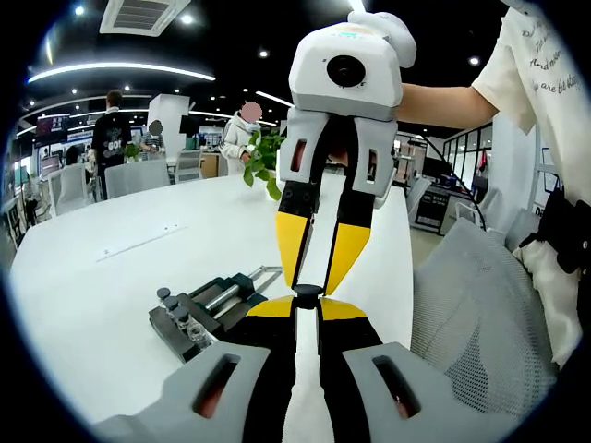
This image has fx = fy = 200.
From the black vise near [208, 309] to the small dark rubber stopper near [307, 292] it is 164 millimetres.
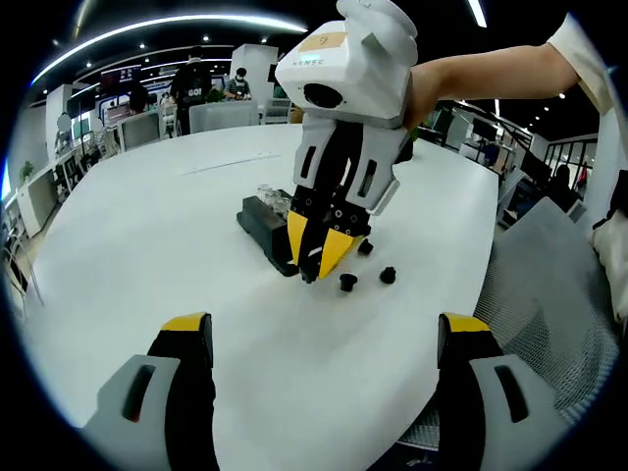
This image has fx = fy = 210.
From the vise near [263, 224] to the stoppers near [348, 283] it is 113 millimetres.
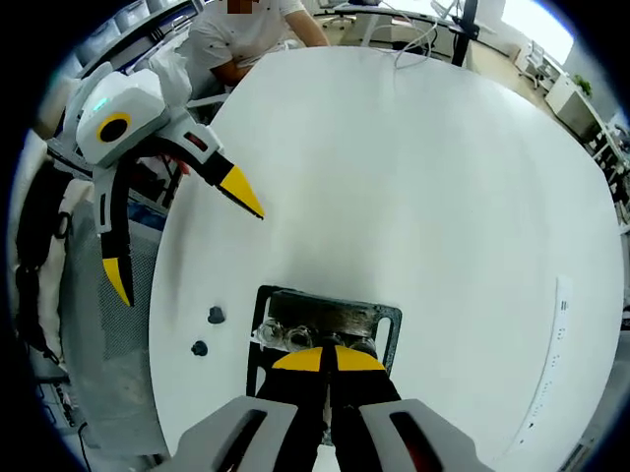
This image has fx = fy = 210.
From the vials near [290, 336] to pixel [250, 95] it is 378 millimetres.
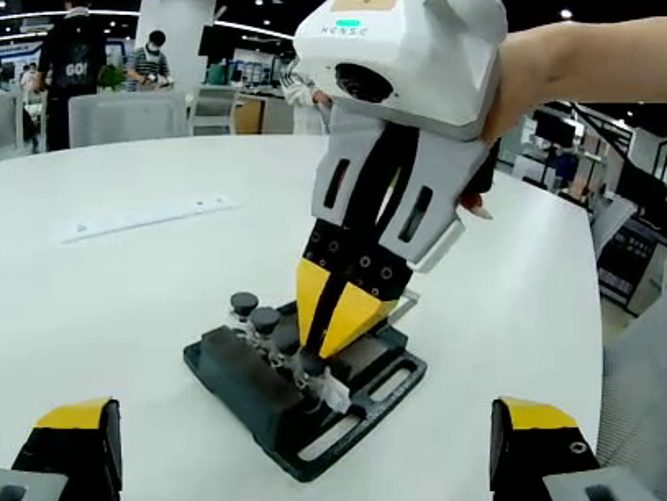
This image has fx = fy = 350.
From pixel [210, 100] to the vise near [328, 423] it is 3490 millimetres.
